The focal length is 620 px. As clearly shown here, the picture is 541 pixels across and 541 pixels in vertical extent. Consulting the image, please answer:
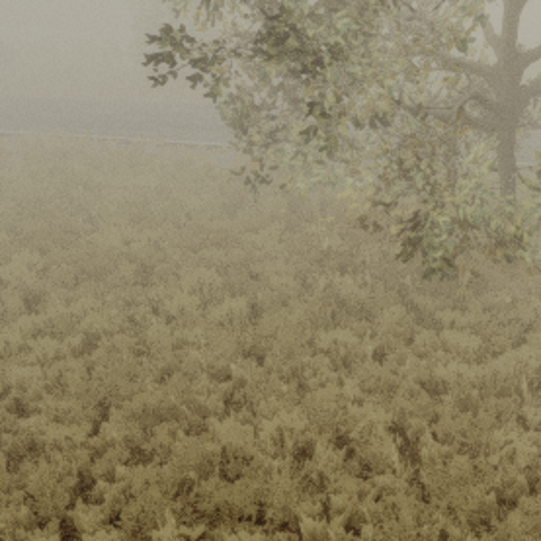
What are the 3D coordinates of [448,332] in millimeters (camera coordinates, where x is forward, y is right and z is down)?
(8465, 2512, 901)

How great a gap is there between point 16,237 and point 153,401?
808cm

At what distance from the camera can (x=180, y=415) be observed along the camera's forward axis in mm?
8055

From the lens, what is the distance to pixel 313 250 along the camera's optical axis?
12.2 metres

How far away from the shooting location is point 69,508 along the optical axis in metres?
6.77

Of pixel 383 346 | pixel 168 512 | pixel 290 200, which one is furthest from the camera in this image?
pixel 290 200

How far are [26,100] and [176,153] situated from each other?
13865mm

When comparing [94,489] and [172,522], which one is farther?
[94,489]

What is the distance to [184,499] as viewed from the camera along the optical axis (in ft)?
20.1

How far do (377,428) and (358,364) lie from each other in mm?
1931

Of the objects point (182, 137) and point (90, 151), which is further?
point (182, 137)

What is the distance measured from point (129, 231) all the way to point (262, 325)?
5826mm

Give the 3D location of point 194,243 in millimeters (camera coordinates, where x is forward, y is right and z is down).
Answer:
(12977, -1414, -432)

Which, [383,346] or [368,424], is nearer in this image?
[368,424]

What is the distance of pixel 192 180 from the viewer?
16.6m

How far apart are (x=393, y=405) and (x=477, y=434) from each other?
1193mm

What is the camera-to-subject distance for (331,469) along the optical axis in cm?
669

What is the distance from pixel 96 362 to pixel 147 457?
2.33 metres

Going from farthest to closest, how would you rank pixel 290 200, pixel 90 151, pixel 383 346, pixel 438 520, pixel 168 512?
pixel 90 151
pixel 290 200
pixel 383 346
pixel 168 512
pixel 438 520

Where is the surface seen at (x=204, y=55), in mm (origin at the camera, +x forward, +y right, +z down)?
(8174, -714, -2488)

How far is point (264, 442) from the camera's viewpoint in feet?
23.1
